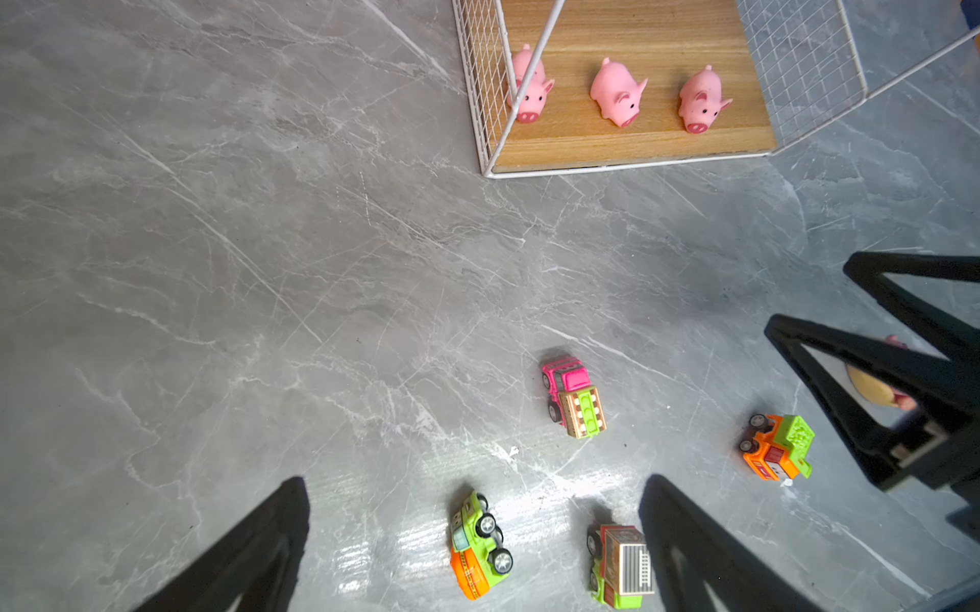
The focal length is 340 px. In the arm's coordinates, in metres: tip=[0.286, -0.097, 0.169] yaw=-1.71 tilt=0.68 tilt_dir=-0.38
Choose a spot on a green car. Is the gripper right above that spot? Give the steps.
Green car: pixel (481, 562)
Where the gripper would land: (432, 419)
Error right in the picture ~ 0.031 m
Error up in the picture ~ -0.079 m
Picture right, in the arm's axes = (cos(yaw), sin(yaw)) = (cos(-1.71), sin(-1.71)) = (-0.139, -0.990)
Picture up, in the arm's axes = (-sin(yaw), cos(yaw)) = (0.990, -0.139)
Move = error right * picture right + error up * picture up = 0.031 * (-0.139, -0.990) + (-0.079) * (0.990, -0.139) = (-0.083, -0.020) m
New position = tip + move = (0.286, -0.097) + (-0.083, -0.020) = (0.203, -0.117) m
Length of the move = sqrt((-0.083)**2 + (-0.020)**2) = 0.085 m
Lined up (within 0.02 m)? 0.085 >= 0.02, so no
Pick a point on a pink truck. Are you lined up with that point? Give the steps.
Pink truck: pixel (573, 402)
Where the gripper would land: (432, 419)
Error right in the picture ~ 0.094 m
Error up in the picture ~ 0.011 m
Picture right, in the arm's axes = (cos(yaw), sin(yaw)) = (cos(-1.71), sin(-1.71)) = (-0.139, -0.990)
Picture up, in the arm's axes = (-sin(yaw), cos(yaw)) = (0.990, -0.139)
Move = error right * picture right + error up * picture up = 0.094 * (-0.139, -0.990) + 0.011 * (0.990, -0.139) = (-0.002, -0.095) m
New position = tip + move = (0.286, -0.097) + (-0.002, -0.095) = (0.284, -0.192) m
Length of the move = sqrt((-0.002)**2 + (-0.095)**2) = 0.095 m
Lined up (within 0.02 m)? 0.095 >= 0.02, so no
